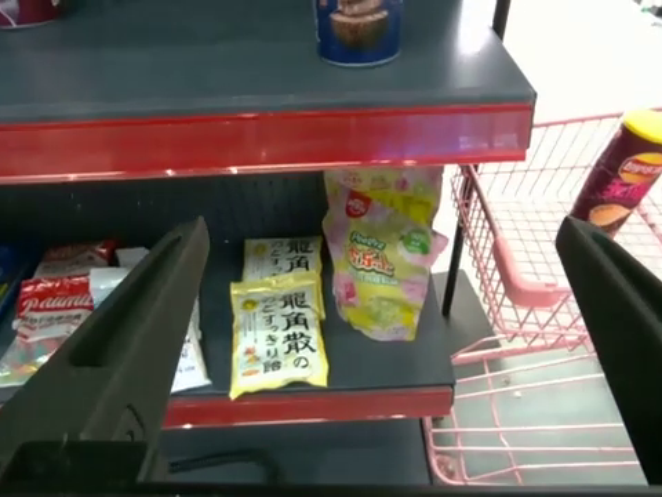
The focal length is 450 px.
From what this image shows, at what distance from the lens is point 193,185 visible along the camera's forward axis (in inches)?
27.46

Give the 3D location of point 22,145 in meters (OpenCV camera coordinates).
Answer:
(-0.207, -0.069, 0.308)

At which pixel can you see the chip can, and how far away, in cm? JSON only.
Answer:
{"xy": [628, 173], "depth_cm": 53.2}

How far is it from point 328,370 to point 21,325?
439 mm

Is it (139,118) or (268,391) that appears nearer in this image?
(139,118)

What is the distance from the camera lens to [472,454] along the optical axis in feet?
2.956

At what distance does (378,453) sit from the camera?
0.893 meters

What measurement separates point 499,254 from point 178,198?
486mm

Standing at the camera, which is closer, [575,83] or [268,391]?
[268,391]

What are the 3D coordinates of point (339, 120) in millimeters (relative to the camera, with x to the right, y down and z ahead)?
(6, -85, 303)

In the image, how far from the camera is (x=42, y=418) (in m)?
0.068

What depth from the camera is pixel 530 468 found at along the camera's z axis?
87.6 centimetres

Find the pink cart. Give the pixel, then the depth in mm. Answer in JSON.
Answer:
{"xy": [522, 287], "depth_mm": 439}

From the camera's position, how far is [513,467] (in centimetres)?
87.8

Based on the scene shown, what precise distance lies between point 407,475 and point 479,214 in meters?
0.572

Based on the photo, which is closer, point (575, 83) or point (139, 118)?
point (139, 118)

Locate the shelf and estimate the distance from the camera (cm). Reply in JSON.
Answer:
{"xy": [182, 62], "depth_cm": 35.9}

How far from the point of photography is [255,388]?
22.58 inches

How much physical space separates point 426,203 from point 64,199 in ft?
1.820

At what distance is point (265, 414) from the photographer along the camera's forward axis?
59.3 centimetres
